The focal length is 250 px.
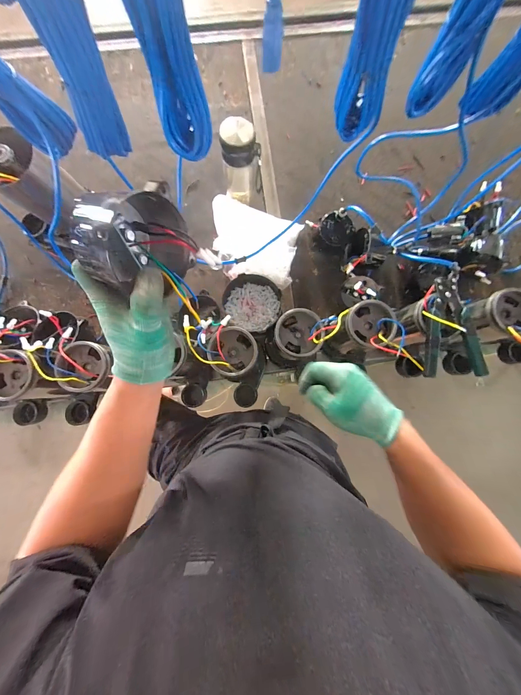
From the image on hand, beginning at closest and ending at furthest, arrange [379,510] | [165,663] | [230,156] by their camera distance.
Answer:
[165,663] → [379,510] → [230,156]

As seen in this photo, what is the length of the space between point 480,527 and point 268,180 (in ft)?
2.686

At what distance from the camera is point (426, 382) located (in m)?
1.435

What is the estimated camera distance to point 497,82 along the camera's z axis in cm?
34.6

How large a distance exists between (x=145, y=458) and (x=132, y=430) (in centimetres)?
5.6

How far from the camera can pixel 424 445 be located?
32.0 cm

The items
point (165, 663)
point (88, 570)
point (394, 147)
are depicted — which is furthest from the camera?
point (394, 147)

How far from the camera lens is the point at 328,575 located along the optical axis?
0.598 ft

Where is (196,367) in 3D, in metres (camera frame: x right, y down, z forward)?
(-0.146, 0.046, 0.573)

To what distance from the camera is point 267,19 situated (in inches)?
9.25

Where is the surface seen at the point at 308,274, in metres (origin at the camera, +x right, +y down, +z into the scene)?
(0.126, -0.193, 0.665)

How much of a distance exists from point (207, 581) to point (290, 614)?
0.202 ft

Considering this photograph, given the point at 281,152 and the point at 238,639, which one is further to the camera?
the point at 281,152

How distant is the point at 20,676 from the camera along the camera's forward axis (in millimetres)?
172

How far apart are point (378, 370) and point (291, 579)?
62.26 inches

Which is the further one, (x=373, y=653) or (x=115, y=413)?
(x=115, y=413)

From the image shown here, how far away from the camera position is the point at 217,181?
0.703 m

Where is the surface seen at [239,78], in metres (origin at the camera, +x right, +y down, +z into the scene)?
(-0.062, -0.790, 0.736)

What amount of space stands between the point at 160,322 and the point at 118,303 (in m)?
0.043

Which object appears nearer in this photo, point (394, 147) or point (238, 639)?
point (238, 639)

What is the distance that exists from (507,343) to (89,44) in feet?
2.932

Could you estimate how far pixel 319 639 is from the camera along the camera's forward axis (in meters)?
0.150

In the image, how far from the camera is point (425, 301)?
0.466 meters
